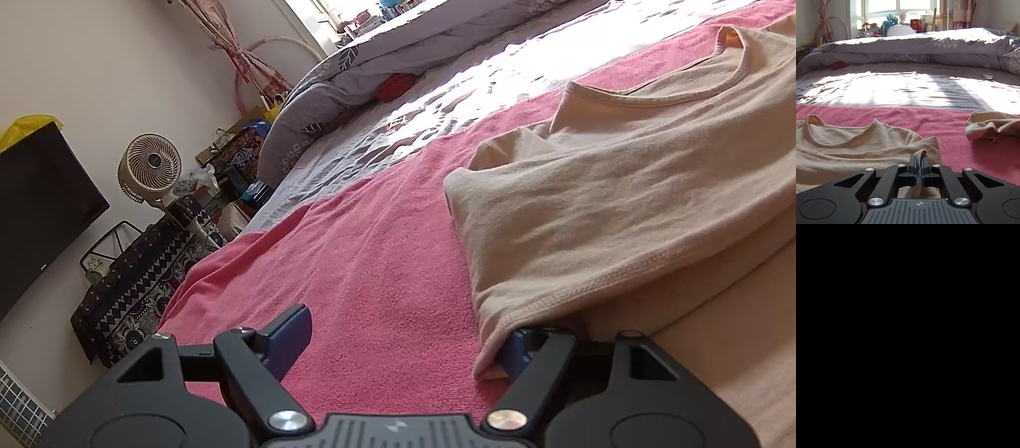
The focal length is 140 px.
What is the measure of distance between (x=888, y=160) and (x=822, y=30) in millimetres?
2653

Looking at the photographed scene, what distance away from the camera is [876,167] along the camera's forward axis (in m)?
0.171

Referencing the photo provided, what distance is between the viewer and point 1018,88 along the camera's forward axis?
53.0 centimetres

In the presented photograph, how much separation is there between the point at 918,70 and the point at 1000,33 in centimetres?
82.1

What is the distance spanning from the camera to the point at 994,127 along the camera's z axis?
0.735 feet

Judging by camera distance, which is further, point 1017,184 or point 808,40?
point 808,40

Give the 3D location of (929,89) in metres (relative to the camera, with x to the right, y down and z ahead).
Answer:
(0.072, -0.076, 0.493)

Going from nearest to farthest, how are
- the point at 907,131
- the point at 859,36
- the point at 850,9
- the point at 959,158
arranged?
the point at 959,158 < the point at 907,131 < the point at 850,9 < the point at 859,36

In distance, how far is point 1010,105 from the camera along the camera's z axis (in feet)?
1.296

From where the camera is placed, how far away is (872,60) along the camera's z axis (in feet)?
2.837

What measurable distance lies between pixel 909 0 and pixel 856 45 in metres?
2.380

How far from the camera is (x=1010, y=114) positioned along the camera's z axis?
355mm

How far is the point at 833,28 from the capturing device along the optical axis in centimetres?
192.9

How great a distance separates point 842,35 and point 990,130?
2550mm

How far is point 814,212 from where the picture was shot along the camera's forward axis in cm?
4.0

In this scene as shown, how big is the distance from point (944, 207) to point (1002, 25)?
204.4 cm

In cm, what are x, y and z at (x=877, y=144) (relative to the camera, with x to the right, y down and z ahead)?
(-5.5, 5.7, 24.8)

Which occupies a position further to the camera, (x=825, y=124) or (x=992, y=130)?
(x=825, y=124)

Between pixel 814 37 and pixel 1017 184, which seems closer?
pixel 1017 184

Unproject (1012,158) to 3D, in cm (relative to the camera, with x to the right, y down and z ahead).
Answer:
(18.9, 8.1, 20.5)

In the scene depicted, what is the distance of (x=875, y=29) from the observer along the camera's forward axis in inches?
95.54

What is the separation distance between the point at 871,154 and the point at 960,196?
18.1 centimetres

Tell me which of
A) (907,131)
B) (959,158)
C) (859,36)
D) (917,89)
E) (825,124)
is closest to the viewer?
(959,158)
